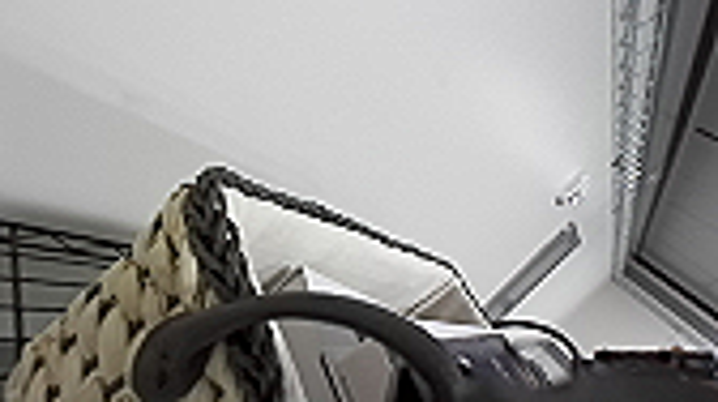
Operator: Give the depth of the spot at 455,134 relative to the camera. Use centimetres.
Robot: Approx. 74.2 cm.
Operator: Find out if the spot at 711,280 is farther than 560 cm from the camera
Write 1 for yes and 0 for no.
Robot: 0
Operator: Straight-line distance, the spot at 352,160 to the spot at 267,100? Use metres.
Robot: Approx. 0.192 m.
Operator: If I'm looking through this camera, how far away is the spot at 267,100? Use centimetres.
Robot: Approx. 47.8 cm.
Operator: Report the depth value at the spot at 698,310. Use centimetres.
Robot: Approx. 322.6 cm.
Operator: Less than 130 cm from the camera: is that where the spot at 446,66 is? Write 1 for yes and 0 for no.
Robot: 1
